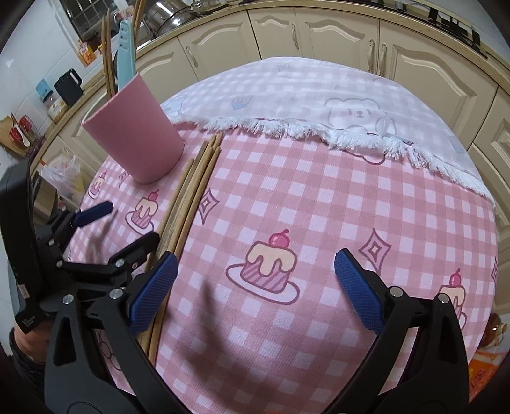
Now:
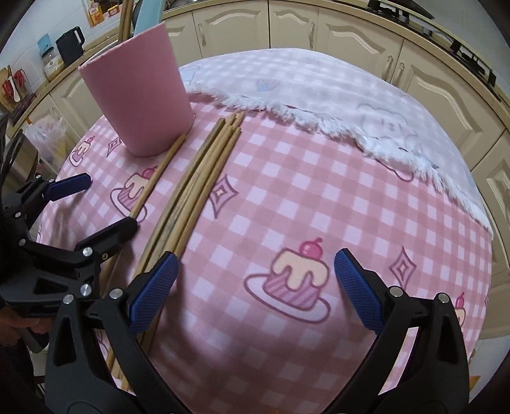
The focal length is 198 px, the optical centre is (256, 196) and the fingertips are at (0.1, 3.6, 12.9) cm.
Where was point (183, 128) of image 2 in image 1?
[175, 155]
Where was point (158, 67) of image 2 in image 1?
[142, 114]
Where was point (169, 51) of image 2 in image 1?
[149, 98]
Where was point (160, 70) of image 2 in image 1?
[146, 115]
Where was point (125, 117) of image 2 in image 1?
[126, 156]
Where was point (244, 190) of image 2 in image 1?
[223, 199]
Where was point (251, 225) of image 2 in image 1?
[230, 226]
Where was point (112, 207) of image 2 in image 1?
[128, 227]
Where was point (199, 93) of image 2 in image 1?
[185, 122]
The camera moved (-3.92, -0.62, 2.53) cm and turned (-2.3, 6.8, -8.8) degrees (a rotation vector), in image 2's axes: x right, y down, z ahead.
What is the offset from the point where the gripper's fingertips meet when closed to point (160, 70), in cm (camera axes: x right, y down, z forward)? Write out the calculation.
In image 1: (146, 115)
Lens distortion: too large to triangulate
Estimated depth ~ 11.3 cm
Right of the camera ~ -7.2 cm
Down from the camera ~ -9.5 cm
Offset = (right, down, depth) - fingertips = (-7.2, -9.5, 11.3) - (0.1, 3.6, 12.9) = (-7.3, -13.1, -1.6) cm
If I closed now, would that point be between the fingertips? no
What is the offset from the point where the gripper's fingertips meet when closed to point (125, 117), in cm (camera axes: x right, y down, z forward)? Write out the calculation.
In image 1: (126, 156)
Lens distortion: too large to triangulate
Estimated depth ~ 12.3 cm
Right of the camera ~ -10.5 cm
Down from the camera ~ -6.3 cm
Offset = (right, down, depth) - fingertips = (-10.5, -6.3, 12.3) - (0.1, 3.6, 12.9) = (-10.6, -9.9, -0.6) cm
If I closed now, would that point be between the fingertips? no
